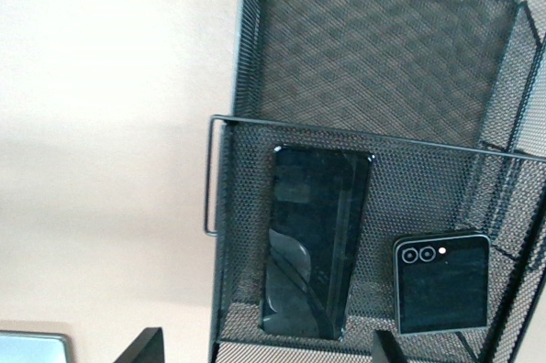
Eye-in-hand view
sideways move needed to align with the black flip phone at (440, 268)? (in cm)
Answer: 12.3 centimetres to the right
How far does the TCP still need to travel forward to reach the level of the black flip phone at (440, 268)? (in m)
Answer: 0.105 metres
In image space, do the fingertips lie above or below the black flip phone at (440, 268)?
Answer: below
